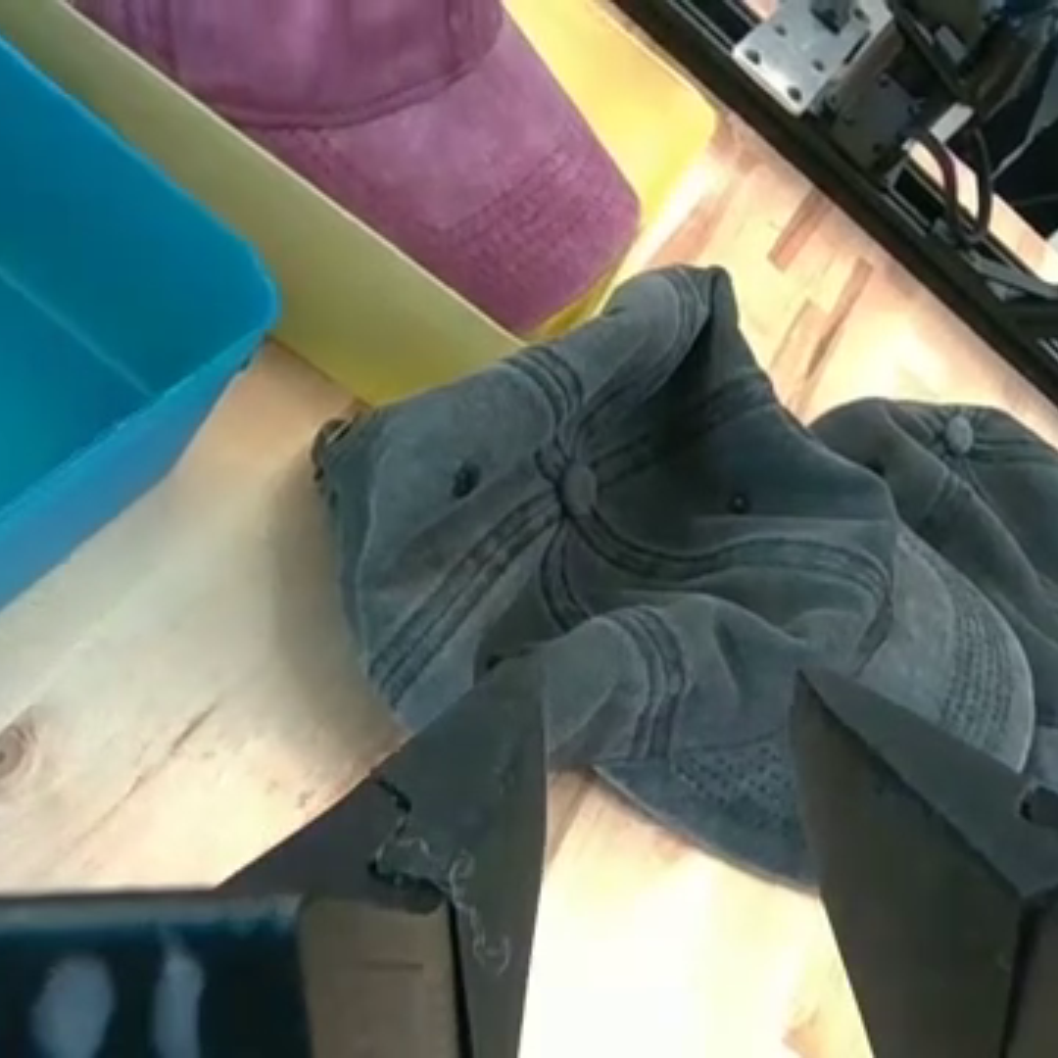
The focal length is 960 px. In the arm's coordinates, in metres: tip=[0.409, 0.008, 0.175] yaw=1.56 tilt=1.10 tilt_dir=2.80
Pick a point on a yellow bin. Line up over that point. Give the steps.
Yellow bin: at (389, 333)
Spot straight below the gripper: (266, 980)
Offset right in the picture ≈ -0.014 m (measured in the arm's xy plane; from this camera angle, the point appears right of the landing spot)
Offset up in the picture ≈ 0.167 m
Picture right, in the arm's axes = (cos(yaw), sin(yaw)) = (cos(1.56), sin(1.56)) = (0.011, 1.000)
Picture up, in the arm's axes = (-sin(yaw), cos(yaw)) = (-1.000, 0.011)
Move = offset right * picture right + offset up * picture up = -0.014 * (0.011, 1.000) + 0.167 * (-1.000, 0.011) = (-0.167, -0.012) m
Target = tip + move = (0.409, 0.008) + (-0.167, -0.012) = (0.242, -0.004) m
Distance to move = sqrt((-0.167)^2 + (-0.012)^2) = 0.167 m
Lined up already (within 0.02 m)? 0.167 >= 0.02, so no
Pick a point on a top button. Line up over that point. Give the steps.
Top button: at (577, 480)
Spot straight below the gripper: (266, 980)
Offset right in the picture ≈ 0.051 m
Offset up in the picture ≈ 0.138 m
Picture right, in the arm's axes = (cos(yaw), sin(yaw)) = (cos(1.56), sin(1.56)) = (0.011, 1.000)
Picture up, in the arm's axes = (-sin(yaw), cos(yaw)) = (-1.000, 0.011)
Move = offset right * picture right + offset up * picture up = 0.051 * (0.011, 1.000) + 0.138 * (-1.000, 0.011) = (-0.137, 0.053) m
Target = tip + move = (0.409, 0.008) + (-0.137, 0.053) = (0.272, 0.061) m
Distance to move = sqrt((-0.137)^2 + 0.053^2) = 0.147 m
Lined up already (within 0.02 m)? 0.147 >= 0.02, so no
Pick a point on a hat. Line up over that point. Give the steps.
Hat: at (624, 548)
Spot straight below the gripper: (266, 980)
Offset right in the picture ≈ 0.075 m
Offset up in the picture ≈ 0.129 m
Picture right, in the arm's axes = (cos(yaw), sin(yaw)) = (cos(1.56), sin(1.56)) = (0.011, 1.000)
Picture up, in the arm's axes = (-sin(yaw), cos(yaw)) = (-1.000, 0.011)
Move = offset right * picture right + offset up * picture up = 0.075 * (0.011, 1.000) + 0.129 * (-1.000, 0.011) = (-0.128, 0.076) m
Target = tip + move = (0.409, 0.008) + (-0.128, 0.076) = (0.281, 0.084) m
Distance to move = sqrt((-0.128)^2 + 0.076^2) = 0.149 m
Lined up already (within 0.02 m)? 0.149 >= 0.02, so no
